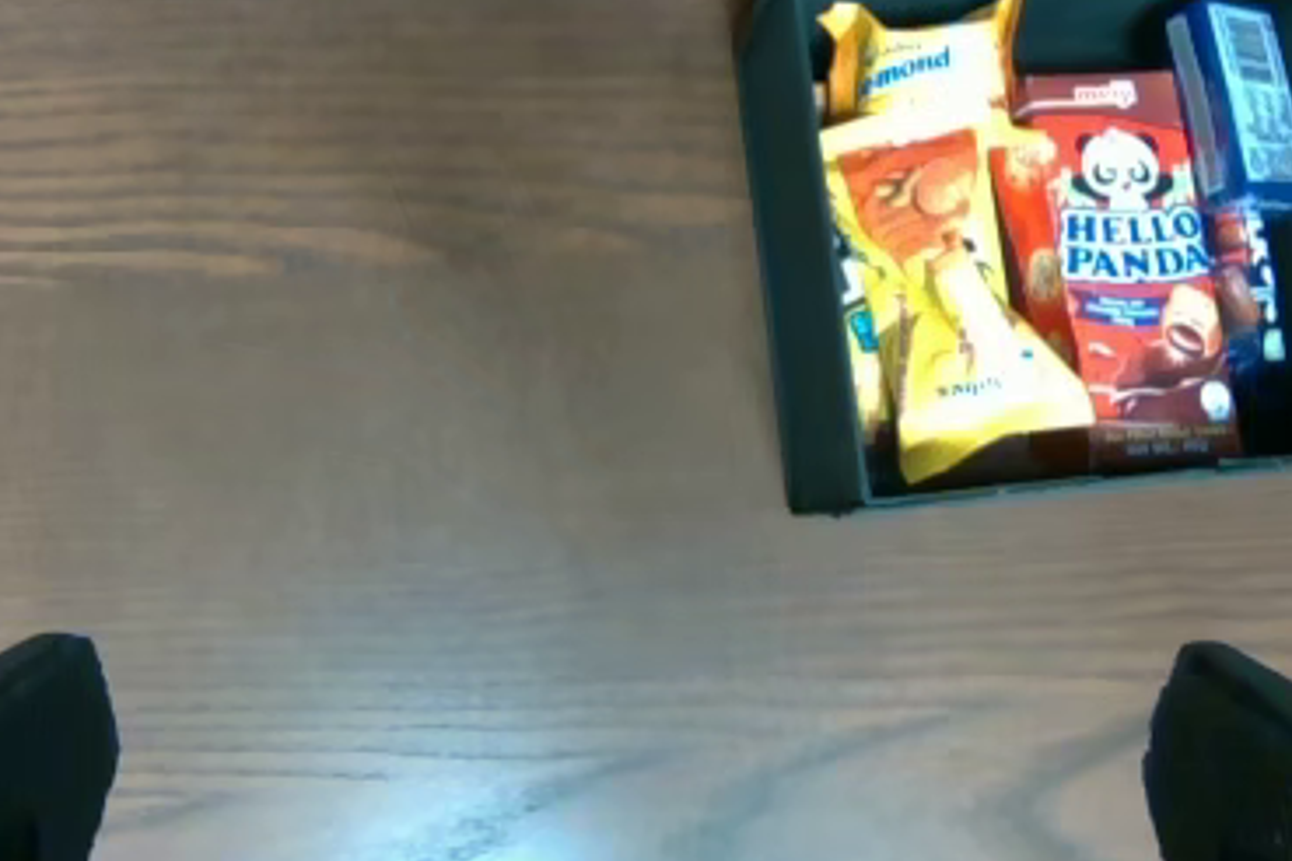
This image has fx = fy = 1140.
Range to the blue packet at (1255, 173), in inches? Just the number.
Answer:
15
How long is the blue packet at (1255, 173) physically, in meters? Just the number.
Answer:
0.08
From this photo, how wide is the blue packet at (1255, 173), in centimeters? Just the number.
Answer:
4
